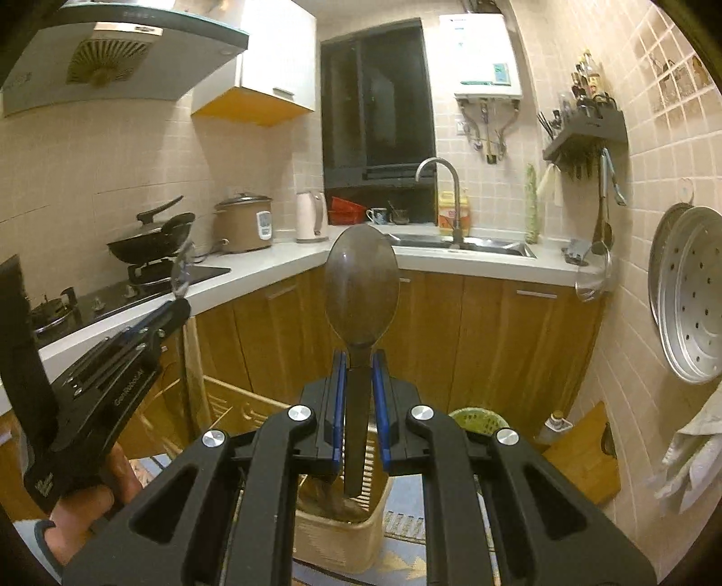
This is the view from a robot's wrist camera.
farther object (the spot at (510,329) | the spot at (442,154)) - The spot at (442,154)
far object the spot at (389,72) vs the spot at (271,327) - The spot at (389,72)
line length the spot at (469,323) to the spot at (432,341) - 15.6 centimetres
